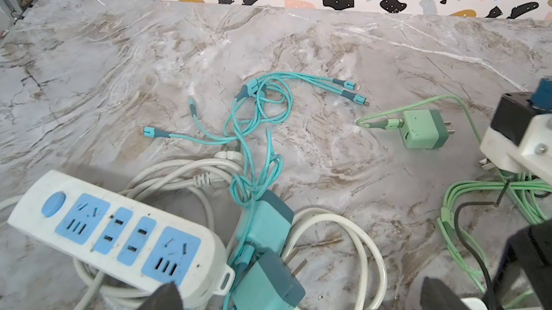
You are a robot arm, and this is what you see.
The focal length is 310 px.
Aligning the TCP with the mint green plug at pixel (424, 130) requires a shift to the right.
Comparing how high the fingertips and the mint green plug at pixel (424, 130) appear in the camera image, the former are lower.
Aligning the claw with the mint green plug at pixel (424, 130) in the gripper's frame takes 141 mm to the right and 82 mm down.
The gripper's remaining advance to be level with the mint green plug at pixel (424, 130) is 253 mm.
